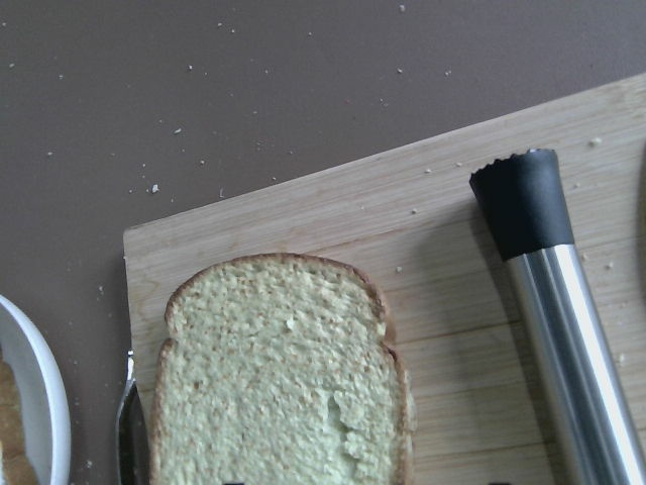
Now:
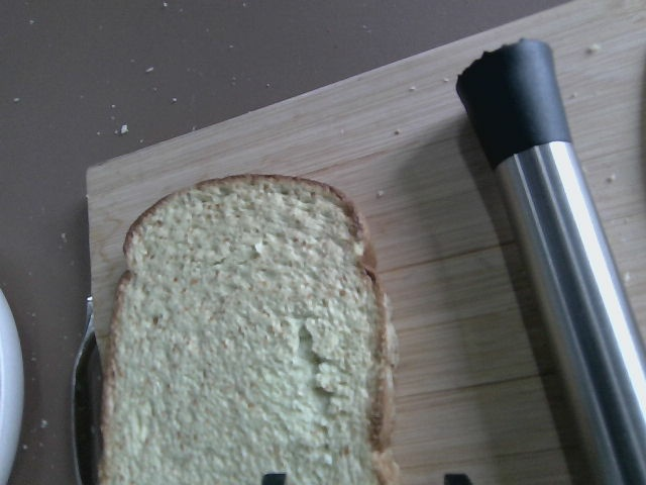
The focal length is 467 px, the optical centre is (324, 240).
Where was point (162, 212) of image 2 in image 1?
[199, 285]
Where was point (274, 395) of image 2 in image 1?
[306, 459]
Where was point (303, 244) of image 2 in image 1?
[330, 321]
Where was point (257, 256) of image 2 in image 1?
[289, 331]
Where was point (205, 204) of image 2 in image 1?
[239, 279]
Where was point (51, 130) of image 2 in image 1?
[86, 185]
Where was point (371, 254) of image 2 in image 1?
[392, 329]
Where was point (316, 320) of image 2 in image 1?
[343, 393]
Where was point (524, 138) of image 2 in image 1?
[532, 240]
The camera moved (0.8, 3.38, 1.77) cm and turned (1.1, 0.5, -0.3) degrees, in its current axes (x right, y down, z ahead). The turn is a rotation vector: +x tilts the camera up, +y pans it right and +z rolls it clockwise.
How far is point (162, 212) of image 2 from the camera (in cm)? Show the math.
Match in image 1: (199, 285)
Lens distortion: small
Corrected for the turn = (199, 285) rotated by (-1.1, -0.5, 0.3) degrees = (194, 294)
Disparity in y = 294 - 212 = 82 px
Pixels from centre = 294 - 240 = 54 px
Depth = (focal length · move down - pixels from centre · move ahead) / disparity = (467 · 3.38 - 54 · 1.77) / 82 = (1578.46 - 95.58) / 82 = 1482.88 / 82 = 18.1 cm
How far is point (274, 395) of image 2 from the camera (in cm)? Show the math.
Match in image 1: (306, 459)
Lens distortion: small
Corrected for the turn = (306, 459) rotated by (-1.1, -0.5, 0.3) degrees = (301, 470)
Disparity in y = 470 - 395 = 75 px
Pixels from centre = 470 - 240 = 230 px
Depth = (focal length · move down - pixels from centre · move ahead) / disparity = (467 · 3.38 - 230 · 1.77) / 75 = (1578.46 - 407.1) / 75 = 1171.36 / 75 = 15.6 cm
